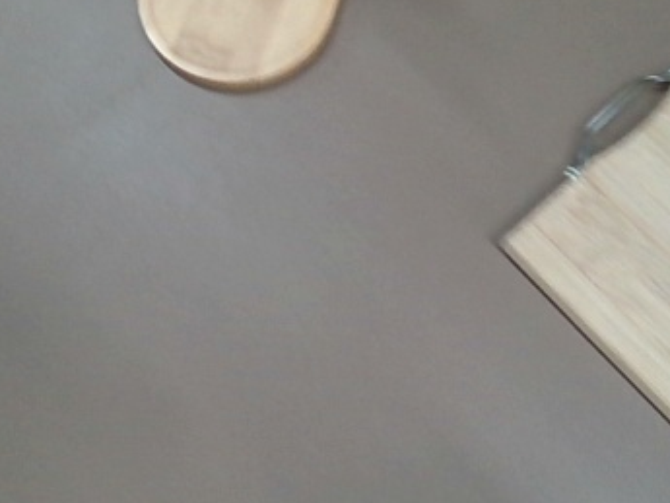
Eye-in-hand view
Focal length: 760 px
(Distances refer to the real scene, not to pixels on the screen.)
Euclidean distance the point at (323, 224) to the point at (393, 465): 15.6 centimetres.
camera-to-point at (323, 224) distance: 48.8 centimetres.
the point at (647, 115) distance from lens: 50.5 centimetres.
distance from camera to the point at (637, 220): 47.4 centimetres.
